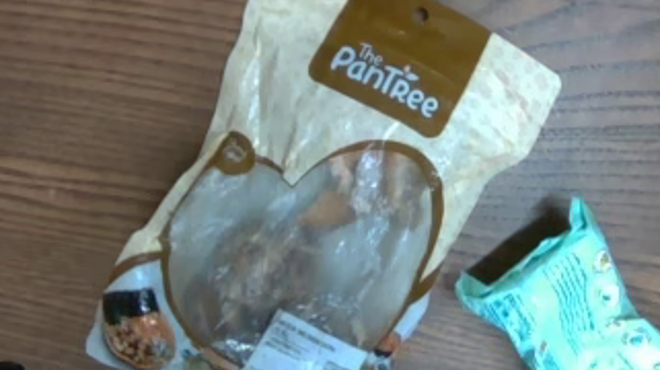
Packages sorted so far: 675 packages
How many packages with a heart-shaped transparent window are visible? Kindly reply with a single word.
One
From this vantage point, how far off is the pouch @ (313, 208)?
about 31.4 cm
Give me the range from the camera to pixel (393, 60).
about 31.0 cm
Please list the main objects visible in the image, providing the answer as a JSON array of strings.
["cream and brown pouch with a clear window", "teal packet", "wooden surface"]
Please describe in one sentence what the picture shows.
A cream and brown pouch with a transparent window lies on a brown wooden surface, with a teal packet to its right.
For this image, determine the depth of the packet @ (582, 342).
about 30.6 cm
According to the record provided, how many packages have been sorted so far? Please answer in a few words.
675 packages
